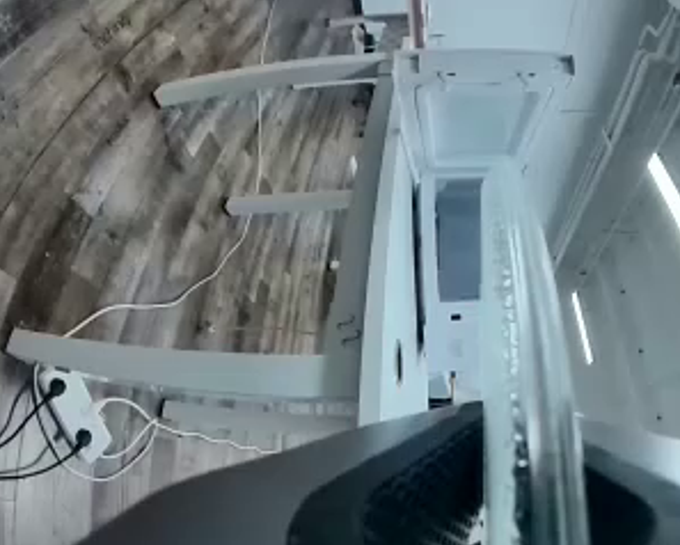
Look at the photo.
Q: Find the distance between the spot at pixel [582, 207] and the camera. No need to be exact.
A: Approximately 12 feet
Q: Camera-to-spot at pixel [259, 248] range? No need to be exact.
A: Approximately 5 feet
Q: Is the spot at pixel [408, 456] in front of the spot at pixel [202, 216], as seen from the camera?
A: Yes
